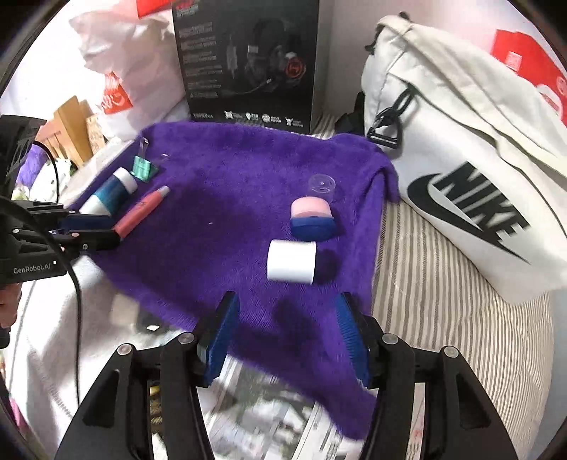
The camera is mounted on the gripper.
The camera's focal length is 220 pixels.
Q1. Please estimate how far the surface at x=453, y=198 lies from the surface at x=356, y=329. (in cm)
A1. 15.2 cm

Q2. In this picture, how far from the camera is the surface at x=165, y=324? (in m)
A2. 0.144 m

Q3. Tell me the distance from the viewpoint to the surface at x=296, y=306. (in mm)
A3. 151 mm

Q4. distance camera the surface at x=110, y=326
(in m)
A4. 0.137 m

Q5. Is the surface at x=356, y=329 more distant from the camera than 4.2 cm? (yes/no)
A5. yes

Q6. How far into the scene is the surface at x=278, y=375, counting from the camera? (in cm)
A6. 12.2 cm

